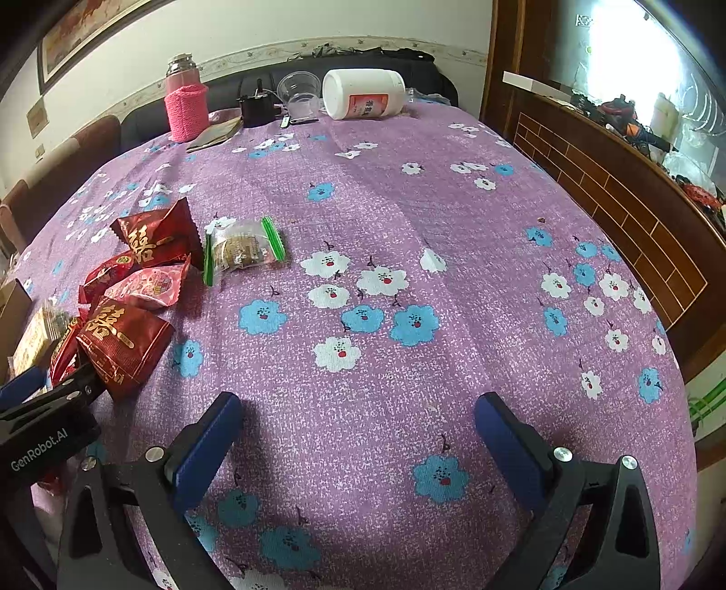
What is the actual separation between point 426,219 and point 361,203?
1.96 inches

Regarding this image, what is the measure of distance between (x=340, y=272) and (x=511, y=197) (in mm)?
175

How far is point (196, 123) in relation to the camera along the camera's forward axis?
13.98 inches

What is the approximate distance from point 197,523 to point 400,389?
0.108m

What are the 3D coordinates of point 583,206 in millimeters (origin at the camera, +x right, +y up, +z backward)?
(668, 316, -583)

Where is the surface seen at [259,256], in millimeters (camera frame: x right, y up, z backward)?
(-59, 33, -156)

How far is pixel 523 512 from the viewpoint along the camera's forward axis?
0.078m

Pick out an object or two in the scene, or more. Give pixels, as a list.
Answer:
- window (635, 58)

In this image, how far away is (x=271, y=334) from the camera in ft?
0.435

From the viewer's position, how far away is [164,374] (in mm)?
116

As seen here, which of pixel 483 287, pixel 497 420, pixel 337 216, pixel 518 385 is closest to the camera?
pixel 497 420

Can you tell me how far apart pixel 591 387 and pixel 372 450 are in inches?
4.81

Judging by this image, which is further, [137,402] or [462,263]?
[462,263]

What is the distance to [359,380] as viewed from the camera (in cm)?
11.9

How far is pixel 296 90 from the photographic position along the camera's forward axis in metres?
0.346

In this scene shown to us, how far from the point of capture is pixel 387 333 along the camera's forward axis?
0.133 metres

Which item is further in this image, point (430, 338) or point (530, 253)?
point (530, 253)

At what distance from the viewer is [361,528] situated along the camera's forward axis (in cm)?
8.1
